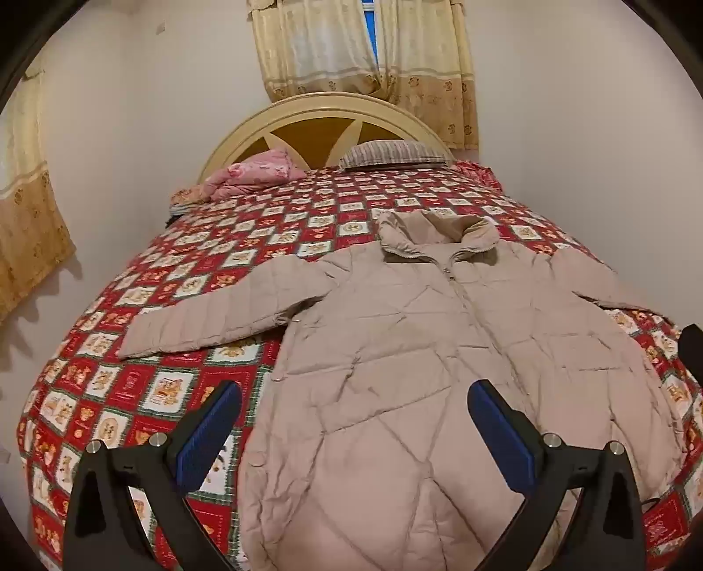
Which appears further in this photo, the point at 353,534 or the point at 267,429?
the point at 267,429

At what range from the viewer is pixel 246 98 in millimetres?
1305

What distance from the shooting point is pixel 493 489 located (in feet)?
0.506

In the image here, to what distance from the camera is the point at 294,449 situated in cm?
21.4

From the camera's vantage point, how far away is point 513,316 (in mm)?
326

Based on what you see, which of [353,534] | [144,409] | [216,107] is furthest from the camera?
[216,107]

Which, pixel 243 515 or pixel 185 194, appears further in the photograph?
pixel 185 194

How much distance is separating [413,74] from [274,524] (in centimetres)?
206.3

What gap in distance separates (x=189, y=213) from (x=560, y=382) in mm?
1531

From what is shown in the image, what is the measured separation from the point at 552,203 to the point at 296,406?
2.012m

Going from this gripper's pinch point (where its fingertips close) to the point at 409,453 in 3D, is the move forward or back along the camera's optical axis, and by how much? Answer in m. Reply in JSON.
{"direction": "forward", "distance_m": 0.063}

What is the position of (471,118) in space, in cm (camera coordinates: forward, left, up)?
(143.1, -80.9, 127.1)

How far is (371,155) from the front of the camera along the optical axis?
131.6cm

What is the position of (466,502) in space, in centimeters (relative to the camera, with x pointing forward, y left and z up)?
(15.1, -8.5, -15.1)

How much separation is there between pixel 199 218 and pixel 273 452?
1.144 m

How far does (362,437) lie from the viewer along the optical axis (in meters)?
0.215

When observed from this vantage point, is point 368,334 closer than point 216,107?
Yes

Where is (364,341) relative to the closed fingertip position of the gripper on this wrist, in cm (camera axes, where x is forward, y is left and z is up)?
(18.8, -1.3, -1.0)

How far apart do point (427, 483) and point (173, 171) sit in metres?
2.172

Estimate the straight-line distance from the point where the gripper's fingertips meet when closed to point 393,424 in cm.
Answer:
11.9

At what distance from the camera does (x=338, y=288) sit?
16.66 inches

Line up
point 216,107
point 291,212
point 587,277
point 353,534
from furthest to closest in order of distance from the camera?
point 216,107 > point 291,212 > point 587,277 > point 353,534

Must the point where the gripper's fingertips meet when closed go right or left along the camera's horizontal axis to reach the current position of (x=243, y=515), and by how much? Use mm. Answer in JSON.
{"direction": "left", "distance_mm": 92}

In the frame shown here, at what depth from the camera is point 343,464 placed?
0.640ft

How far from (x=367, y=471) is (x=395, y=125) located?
183.6cm

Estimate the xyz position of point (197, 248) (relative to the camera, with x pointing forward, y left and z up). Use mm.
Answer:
(717, 472, 164)

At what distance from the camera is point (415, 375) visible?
0.261 metres
